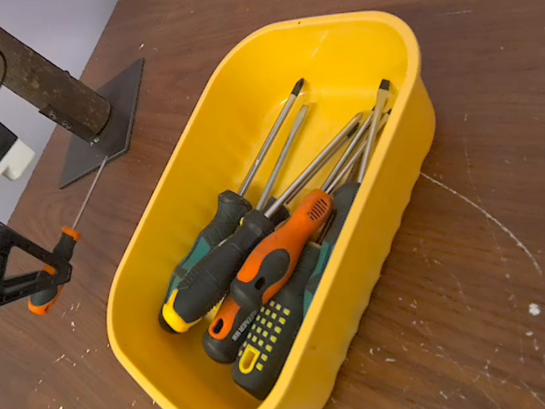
What is the depth value of the spot at pixel (196, 295)? Reply in plain English.
Answer: Maybe 28.8cm.
camera to the spot at pixel (194, 275) distance pls
Reply in plain English.
Answer: The camera is 29.3cm from the spot at pixel (194, 275).
By how much does the camera's distance to the spot at pixel (130, 200) exceed its distance to the spot at pixel (298, 209)? Reply in plain English.
Answer: My estimate is 17.3cm.
How far is the spot at pixel (309, 362) from where the picture was taken? Reply in plain English.
Answer: About 23.7cm from the camera.
distance from camera to the spot at pixel (172, 355)? Reply in plain English.
Answer: 32.1cm from the camera.
The spot at pixel (159, 297) is how far from the camera? Reply in plain English.
Answer: The depth is 34.2cm.
Tell me how far it is between the spot at pixel (309, 362) and the spot at pixel (172, 355). Reply in plain English.
Answer: That's roughly 12.5cm.
